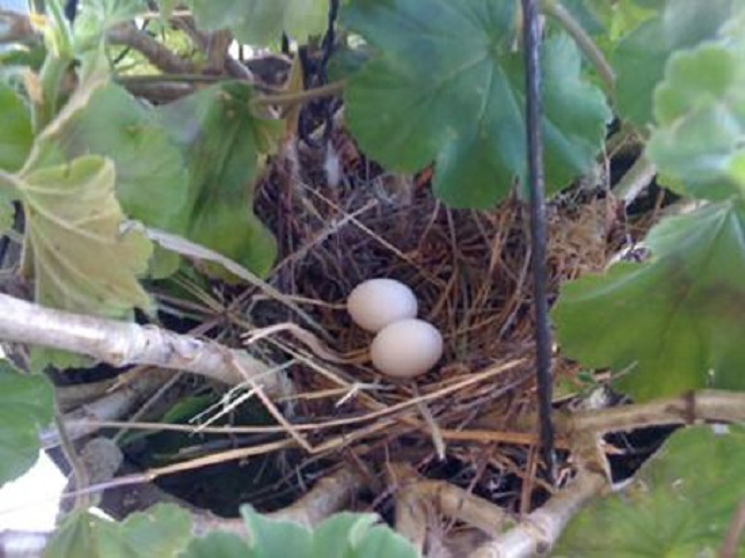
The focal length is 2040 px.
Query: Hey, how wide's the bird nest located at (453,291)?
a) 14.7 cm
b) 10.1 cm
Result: a
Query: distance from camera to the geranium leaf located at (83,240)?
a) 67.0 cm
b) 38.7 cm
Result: a
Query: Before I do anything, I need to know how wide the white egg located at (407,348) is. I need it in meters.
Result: 0.022 m
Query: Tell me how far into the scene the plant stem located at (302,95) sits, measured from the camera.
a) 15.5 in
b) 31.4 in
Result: b
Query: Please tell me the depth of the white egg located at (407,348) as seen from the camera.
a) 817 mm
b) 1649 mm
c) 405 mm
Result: a
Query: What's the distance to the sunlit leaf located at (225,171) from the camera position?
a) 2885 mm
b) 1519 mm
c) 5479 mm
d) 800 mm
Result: d
